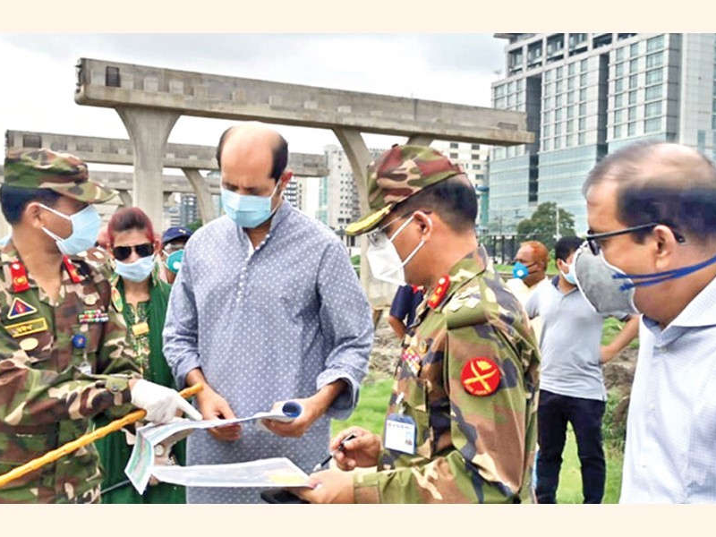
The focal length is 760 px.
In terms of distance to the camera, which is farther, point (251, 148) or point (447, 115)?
point (447, 115)

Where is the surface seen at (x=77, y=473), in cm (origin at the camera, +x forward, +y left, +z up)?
(240, 89, -65)

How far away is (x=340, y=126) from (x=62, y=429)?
30.5 ft

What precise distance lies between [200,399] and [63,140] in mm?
13224

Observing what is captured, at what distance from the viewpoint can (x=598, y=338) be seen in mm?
4792

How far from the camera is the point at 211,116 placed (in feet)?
32.5

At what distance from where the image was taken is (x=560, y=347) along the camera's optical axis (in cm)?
474

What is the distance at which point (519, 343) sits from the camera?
5.55 feet

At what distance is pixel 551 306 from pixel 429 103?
735 cm

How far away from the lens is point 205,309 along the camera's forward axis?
102 inches

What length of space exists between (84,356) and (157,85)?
24.6ft

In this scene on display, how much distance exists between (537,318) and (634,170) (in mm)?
3604

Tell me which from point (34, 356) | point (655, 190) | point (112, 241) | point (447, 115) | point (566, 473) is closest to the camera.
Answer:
point (655, 190)

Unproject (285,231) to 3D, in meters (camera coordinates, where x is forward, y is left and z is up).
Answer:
(2.64, 0.25, 0.13)

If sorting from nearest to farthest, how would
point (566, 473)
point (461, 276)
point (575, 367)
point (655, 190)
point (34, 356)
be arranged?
1. point (655, 190)
2. point (461, 276)
3. point (34, 356)
4. point (575, 367)
5. point (566, 473)

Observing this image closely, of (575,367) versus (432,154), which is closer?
(432,154)

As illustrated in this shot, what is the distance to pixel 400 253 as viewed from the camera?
2023mm

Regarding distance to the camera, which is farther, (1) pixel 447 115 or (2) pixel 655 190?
(1) pixel 447 115

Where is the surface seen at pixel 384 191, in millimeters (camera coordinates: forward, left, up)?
(2011, -70, 206)

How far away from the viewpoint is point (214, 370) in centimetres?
257

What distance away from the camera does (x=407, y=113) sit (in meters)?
11.6

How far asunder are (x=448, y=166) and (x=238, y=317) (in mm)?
949

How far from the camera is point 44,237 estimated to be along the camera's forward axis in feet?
8.12
